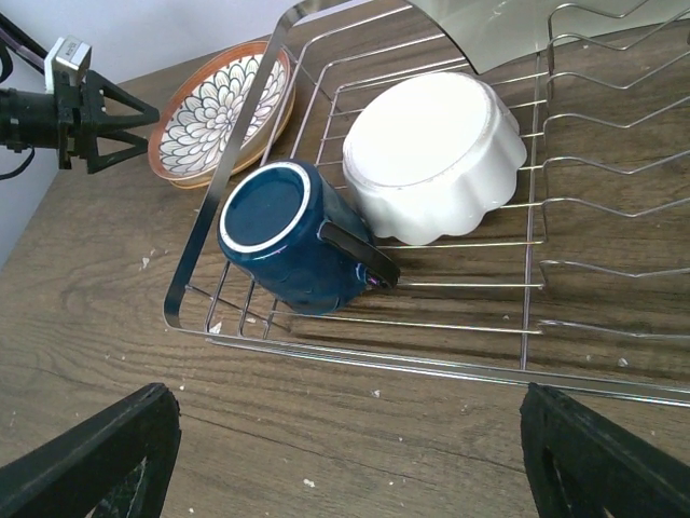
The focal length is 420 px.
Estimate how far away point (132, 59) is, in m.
0.73
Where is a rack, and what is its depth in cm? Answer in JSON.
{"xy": [528, 299], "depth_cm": 28.1}
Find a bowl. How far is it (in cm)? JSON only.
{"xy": [188, 142], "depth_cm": 53.3}
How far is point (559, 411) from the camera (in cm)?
7.8
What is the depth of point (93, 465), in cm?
6.5
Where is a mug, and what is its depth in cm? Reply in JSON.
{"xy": [288, 229], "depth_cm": 25.3}
